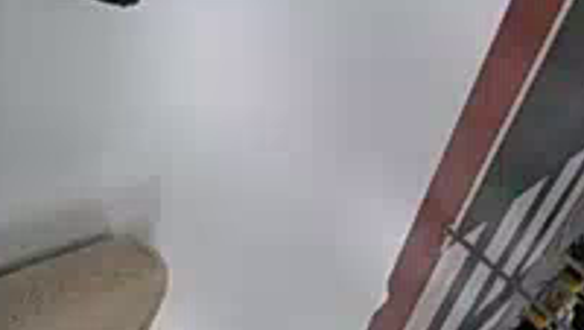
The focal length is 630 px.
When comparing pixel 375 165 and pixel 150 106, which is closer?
pixel 150 106

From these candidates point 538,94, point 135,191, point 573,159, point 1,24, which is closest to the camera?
point 1,24

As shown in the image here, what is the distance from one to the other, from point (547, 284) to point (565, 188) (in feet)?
9.945

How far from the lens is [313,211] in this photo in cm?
50.5

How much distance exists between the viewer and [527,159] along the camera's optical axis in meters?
4.237

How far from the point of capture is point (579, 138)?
492.6 cm

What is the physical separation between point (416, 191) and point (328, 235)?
0.130m

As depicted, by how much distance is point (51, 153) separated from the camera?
11.65 inches

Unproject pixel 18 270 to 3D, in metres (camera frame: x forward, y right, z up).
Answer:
(0.319, -0.126, -0.050)

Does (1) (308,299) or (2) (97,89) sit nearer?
(2) (97,89)

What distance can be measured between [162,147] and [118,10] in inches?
3.49

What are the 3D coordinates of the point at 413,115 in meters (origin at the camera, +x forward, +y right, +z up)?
(0.524, 0.102, 0.042)

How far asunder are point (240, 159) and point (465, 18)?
21.7 cm

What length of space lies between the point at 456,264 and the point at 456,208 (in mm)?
1049

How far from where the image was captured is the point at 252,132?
38.7cm

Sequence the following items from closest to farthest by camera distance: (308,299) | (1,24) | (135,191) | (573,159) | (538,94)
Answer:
1. (1,24)
2. (135,191)
3. (308,299)
4. (538,94)
5. (573,159)

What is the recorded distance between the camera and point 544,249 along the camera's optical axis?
6.788 meters

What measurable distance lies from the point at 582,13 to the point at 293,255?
10.759 ft

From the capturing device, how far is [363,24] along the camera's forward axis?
1.293ft

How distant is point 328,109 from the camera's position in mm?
427

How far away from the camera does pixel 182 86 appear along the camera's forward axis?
12.73 inches

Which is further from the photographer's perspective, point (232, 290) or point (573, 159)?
point (573, 159)

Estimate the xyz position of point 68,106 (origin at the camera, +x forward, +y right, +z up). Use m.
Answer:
(0.286, -0.093, 0.025)
